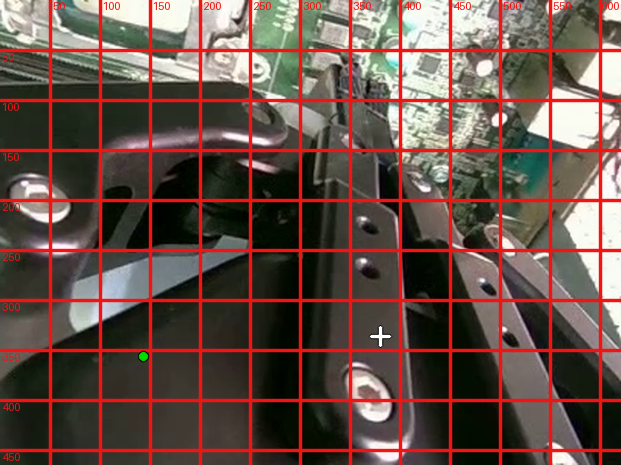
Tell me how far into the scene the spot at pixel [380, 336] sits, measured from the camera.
Somewhere near 3.1 in.
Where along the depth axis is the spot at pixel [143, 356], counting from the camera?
2.7 in, roughly.
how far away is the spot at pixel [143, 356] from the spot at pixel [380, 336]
Around 1.2 in, point to point.
